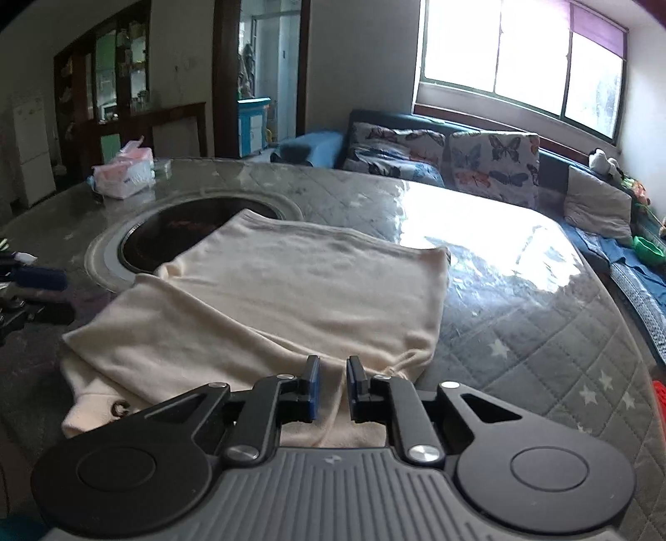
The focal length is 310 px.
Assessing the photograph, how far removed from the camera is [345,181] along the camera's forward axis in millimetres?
569

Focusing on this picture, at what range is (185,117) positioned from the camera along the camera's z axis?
2136 mm

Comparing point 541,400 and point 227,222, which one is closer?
point 541,400

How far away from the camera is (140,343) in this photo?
0.208 metres

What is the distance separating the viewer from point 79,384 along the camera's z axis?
0.537ft

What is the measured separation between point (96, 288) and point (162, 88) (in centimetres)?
292.2

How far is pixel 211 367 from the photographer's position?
0.659 ft

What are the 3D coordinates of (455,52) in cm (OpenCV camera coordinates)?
(106.0, -208.4, 198.2)

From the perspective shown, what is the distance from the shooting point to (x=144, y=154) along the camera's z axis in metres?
0.616

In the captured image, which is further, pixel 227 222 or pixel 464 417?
pixel 227 222

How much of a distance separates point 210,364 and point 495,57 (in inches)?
121.08

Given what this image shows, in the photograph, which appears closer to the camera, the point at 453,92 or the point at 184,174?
the point at 184,174

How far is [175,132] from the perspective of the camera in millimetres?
2226

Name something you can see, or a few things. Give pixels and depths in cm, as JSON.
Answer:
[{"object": "pink tissue box", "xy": [125, 175], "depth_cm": 46.8}, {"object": "blue sofa", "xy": [447, 177], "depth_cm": 176.6}]

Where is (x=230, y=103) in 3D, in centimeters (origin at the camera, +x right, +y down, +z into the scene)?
(-92.6, -162.1, 225.2)

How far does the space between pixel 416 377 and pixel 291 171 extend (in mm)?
534

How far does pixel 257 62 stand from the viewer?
3.399 m

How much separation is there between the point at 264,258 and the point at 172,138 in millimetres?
2721
